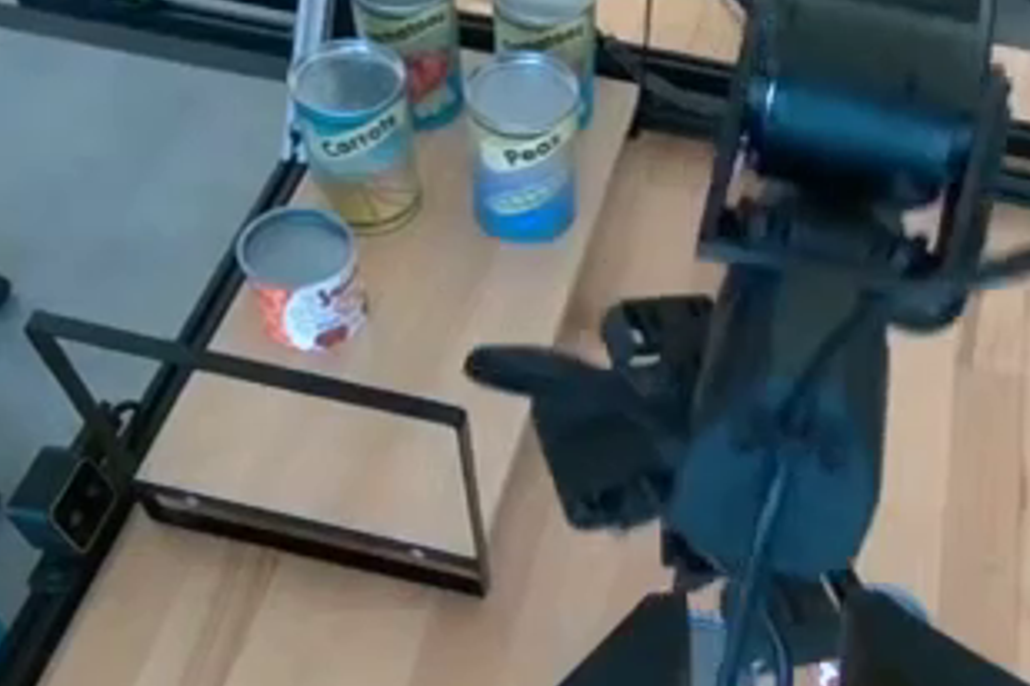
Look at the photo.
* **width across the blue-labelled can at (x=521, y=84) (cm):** 6.0
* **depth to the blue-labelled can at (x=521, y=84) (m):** 0.646
